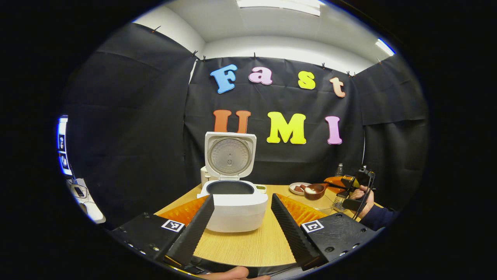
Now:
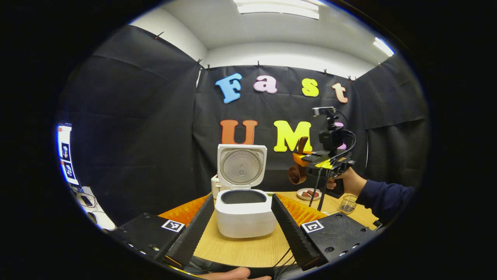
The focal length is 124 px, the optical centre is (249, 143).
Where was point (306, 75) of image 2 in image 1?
[303, 68]
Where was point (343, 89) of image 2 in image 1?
[341, 84]
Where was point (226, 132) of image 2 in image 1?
[219, 121]
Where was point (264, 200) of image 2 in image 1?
[251, 191]
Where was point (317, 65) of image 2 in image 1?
[314, 59]
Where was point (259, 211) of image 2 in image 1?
[247, 203]
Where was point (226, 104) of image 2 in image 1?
[219, 94]
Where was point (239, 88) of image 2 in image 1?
[234, 78]
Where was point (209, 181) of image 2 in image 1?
[199, 171]
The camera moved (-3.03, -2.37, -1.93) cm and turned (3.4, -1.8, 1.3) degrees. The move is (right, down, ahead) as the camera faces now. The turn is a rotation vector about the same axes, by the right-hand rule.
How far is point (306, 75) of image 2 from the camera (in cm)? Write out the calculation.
Same point in image 1: (303, 68)
Lens distortion: too large to triangulate
Depth by eye ≈ 103.1 cm
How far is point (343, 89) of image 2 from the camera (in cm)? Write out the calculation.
Same point in image 1: (341, 84)
Lens distortion: too large to triangulate
Depth by eye ≈ 95.9 cm
